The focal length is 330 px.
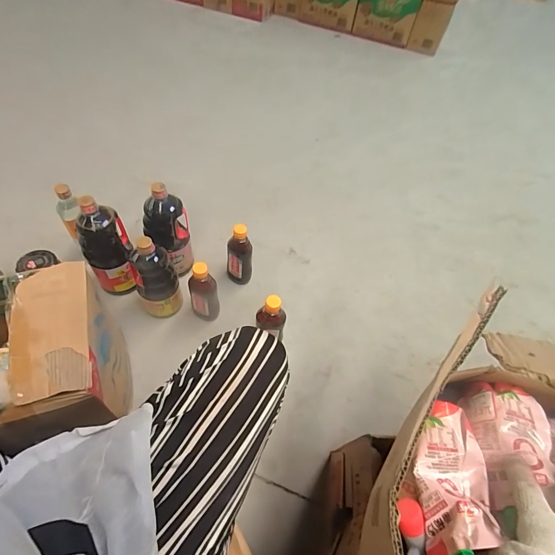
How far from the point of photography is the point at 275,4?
2.032 meters

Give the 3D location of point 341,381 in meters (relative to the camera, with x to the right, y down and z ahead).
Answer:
(0.159, 0.260, 0.834)

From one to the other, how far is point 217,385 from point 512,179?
4.900 feet

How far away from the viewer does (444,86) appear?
1.767 m

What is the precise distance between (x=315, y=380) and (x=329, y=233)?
0.505m

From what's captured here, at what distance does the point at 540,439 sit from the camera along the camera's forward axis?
370mm

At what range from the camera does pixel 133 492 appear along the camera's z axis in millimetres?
359

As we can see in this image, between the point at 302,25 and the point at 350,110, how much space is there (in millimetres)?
907

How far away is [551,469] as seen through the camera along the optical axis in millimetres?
343

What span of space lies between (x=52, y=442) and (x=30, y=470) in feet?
0.223

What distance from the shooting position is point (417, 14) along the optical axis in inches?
70.74

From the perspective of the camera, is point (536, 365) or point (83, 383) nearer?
point (536, 365)

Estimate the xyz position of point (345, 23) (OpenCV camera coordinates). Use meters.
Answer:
(0.404, -1.496, 1.969)

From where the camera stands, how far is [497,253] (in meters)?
1.123

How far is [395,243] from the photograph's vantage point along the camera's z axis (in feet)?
3.729

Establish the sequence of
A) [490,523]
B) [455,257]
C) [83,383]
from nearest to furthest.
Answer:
[490,523]
[83,383]
[455,257]

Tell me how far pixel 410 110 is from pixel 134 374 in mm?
1667

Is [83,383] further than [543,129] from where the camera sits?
No

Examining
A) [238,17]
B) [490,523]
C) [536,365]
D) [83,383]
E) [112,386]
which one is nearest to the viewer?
[490,523]

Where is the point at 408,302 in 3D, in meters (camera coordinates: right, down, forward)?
(0.395, 0.075, 1.004)

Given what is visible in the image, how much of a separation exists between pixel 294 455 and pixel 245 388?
0.404 meters

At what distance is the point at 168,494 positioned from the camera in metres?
0.363

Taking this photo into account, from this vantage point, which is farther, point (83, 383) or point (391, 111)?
point (391, 111)
